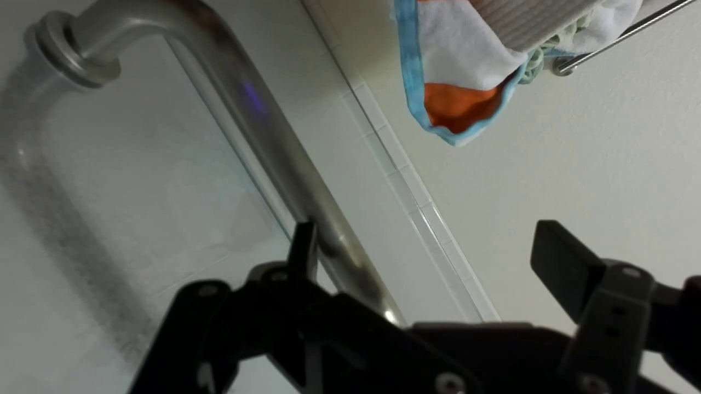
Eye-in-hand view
Along the camera's viewing axis, the spot at pixel (492, 26) is 40 cm out.
Judging by eye, the spot at pixel (581, 124) is 92 cm from the camera.
The estimated distance from the spot at pixel (581, 124) to the spot at pixel (33, 278) is 102 cm.
The spot at pixel (266, 95) is at a depth of 16 cm.
Between the spot at pixel (387, 140) and the spot at pixel (266, 95), the distance is 84 cm.
Measured from the camera, the spot at pixel (199, 19) is 15 cm away.
Measured from the camera, the spot at pixel (33, 278) is 17 cm away.
The depth of the spot at pixel (575, 124) is 92 cm.
